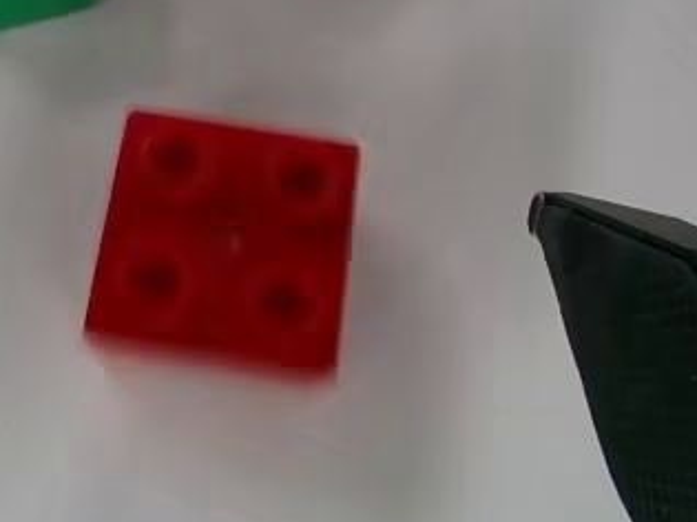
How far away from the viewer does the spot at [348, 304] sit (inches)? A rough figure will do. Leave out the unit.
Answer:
5
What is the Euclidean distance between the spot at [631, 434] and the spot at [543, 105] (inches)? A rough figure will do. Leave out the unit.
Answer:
3
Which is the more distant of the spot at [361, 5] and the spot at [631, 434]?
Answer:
spot at [361, 5]
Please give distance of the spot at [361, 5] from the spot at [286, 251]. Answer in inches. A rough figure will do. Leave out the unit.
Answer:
2
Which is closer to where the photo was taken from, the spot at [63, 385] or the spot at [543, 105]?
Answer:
spot at [63, 385]
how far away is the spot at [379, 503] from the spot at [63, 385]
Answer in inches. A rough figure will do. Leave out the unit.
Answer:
2
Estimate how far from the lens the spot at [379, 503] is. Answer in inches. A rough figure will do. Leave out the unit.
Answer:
5
